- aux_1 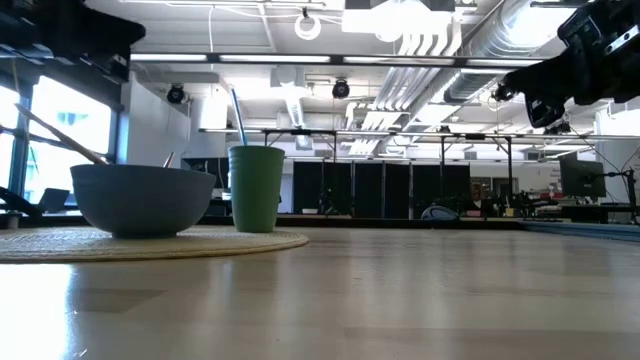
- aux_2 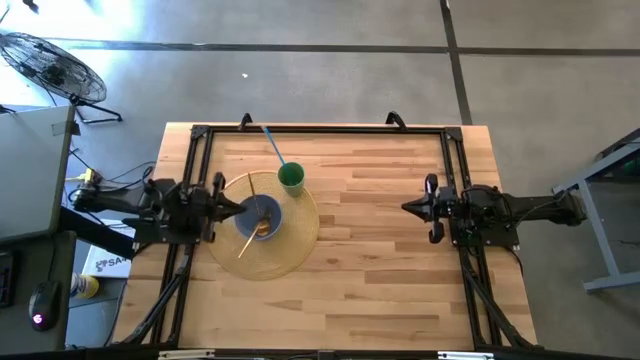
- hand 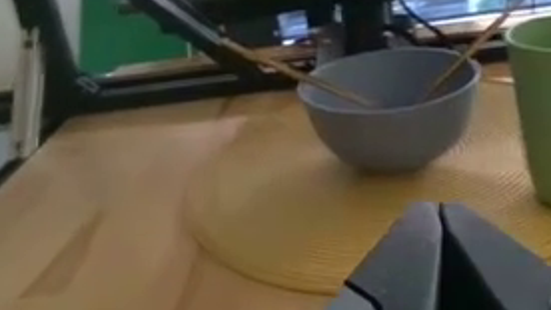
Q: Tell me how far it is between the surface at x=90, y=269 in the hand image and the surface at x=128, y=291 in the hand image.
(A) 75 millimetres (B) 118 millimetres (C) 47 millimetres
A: C
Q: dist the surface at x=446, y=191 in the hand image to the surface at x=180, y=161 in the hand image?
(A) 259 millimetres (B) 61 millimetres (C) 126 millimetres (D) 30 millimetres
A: A
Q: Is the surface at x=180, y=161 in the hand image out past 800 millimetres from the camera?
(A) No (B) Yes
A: A
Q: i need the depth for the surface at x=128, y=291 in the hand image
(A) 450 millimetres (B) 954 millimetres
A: A
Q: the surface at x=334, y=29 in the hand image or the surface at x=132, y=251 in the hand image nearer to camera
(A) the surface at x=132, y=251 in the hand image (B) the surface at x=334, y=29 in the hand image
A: A
